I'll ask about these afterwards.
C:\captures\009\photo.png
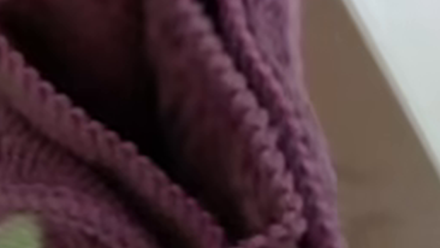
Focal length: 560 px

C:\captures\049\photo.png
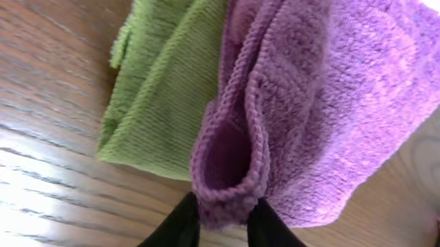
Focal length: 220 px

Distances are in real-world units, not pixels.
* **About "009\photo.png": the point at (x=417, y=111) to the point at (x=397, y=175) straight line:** 0.055 m.
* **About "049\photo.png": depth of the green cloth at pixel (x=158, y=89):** 0.100 m.
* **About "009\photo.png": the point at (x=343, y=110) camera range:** 0.343 m.
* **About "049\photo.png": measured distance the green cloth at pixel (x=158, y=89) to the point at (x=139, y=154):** 0.031 m.
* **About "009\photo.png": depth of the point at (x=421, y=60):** 0.391 m.
